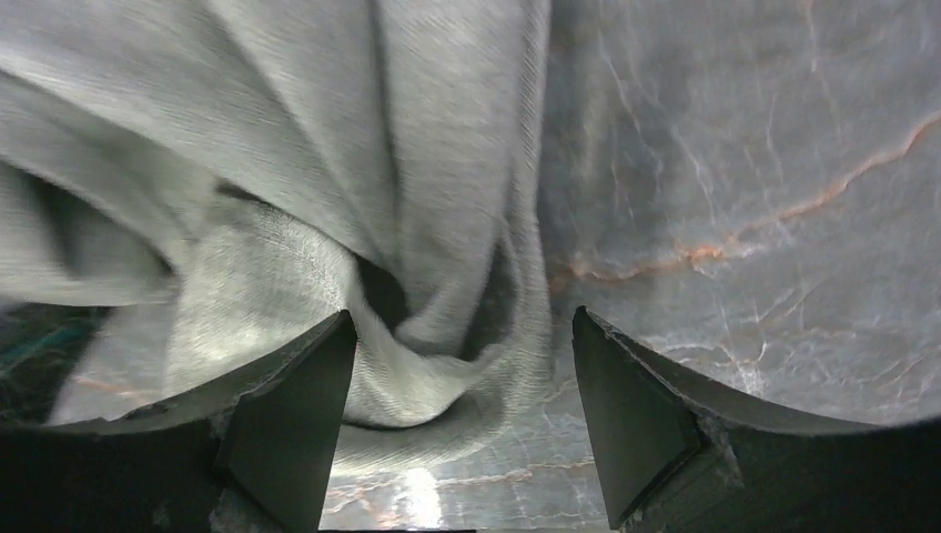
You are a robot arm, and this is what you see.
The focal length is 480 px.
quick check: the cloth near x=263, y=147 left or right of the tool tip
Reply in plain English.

To bring the tool in line with the cloth near x=263, y=147, nudge it left.

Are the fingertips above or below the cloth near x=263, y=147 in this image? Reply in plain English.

In the image, the fingertips are below the cloth near x=263, y=147.

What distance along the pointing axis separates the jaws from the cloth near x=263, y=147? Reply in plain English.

The cloth near x=263, y=147 lies ahead of the gripper tips, along the gripper axis, by 30 millimeters.

